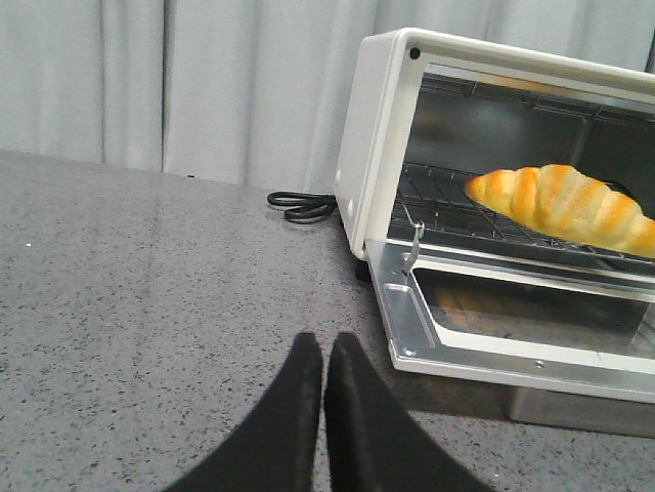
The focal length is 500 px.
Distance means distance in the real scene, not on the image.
The distance separating the spot at pixel (260, 253) and the spot at pixel (527, 137) is roughly 34.5 centimeters.
The z-distance from the camera to the spot at pixel (360, 149) is 43.5 centimeters.
From where the picture was taken, the spot at pixel (260, 253) is about 45.6 centimeters away.
Between the spot at pixel (512, 178) and the spot at pixel (527, 137), the greater distance from the camera belongs to the spot at pixel (527, 137).
